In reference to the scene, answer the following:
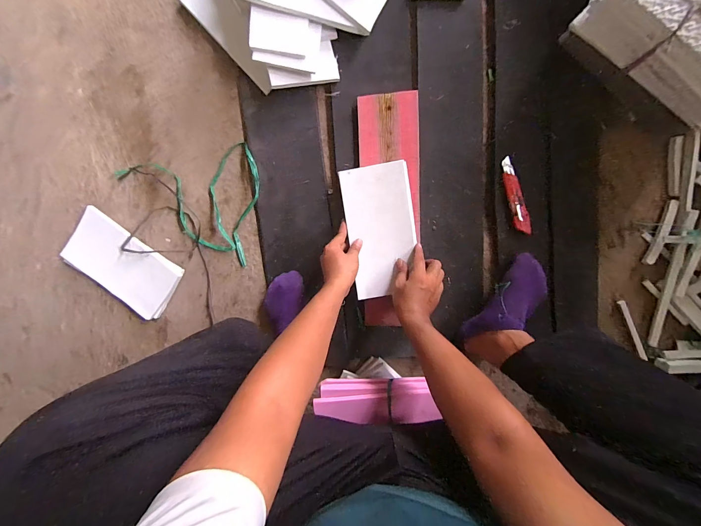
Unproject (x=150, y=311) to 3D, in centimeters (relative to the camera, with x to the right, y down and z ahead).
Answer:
(-47.1, 11.5, 72.5)

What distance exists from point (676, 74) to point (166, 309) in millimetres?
1093

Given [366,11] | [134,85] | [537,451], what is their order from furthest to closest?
1. [134,85]
2. [366,11]
3. [537,451]

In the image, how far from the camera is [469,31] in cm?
61.6

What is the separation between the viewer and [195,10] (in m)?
0.642

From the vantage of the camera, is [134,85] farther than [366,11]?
Yes

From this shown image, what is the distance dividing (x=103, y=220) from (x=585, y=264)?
3.512 ft

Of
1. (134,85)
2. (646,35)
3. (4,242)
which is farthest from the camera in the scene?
(4,242)

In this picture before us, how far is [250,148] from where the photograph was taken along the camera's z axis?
672 millimetres

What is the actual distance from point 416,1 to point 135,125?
656mm

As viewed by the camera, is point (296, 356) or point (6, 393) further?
point (6, 393)

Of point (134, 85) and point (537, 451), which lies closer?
point (537, 451)

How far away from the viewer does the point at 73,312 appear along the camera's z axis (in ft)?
2.508

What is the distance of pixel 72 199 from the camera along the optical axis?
72.4 cm

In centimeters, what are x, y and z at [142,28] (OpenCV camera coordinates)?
(-44.4, -49.9, 65.8)

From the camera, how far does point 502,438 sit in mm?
368

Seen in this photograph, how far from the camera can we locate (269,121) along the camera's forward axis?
66.6 cm

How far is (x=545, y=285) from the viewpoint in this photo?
2.073 feet

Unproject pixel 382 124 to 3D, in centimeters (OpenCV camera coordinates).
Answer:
(6.7, -28.9, 64.3)

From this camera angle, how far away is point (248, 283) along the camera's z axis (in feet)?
2.368

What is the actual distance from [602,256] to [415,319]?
42.4 centimetres

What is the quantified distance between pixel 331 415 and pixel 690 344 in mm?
741

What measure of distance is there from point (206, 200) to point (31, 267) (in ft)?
1.559
